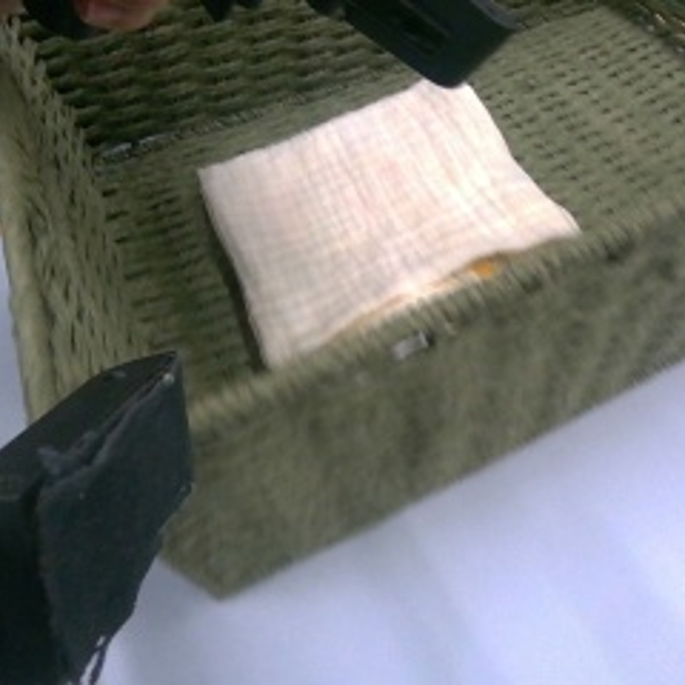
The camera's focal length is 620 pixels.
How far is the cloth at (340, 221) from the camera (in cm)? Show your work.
True size ≈ 14.2 cm
Edge pixels: (234, 269), (505, 147)
Size in pixels = √((505 − 234)² + (269 − 147)²) = 297 px
Distance = focal length × true size / size in pixels = 620 × 14.2 / 297 = 29.6 cm
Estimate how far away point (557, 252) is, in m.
0.147
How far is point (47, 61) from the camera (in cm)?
29.5
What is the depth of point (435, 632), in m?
0.210
